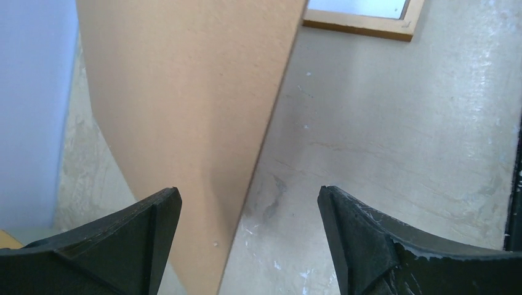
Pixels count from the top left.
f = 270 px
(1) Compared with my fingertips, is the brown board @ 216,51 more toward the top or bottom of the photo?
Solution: Top.
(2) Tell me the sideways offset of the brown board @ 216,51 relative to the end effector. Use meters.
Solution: Left 0.018 m.
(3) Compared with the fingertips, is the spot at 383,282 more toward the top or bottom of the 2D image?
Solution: Bottom.
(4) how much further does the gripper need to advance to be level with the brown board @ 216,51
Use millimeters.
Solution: Around 53 mm.
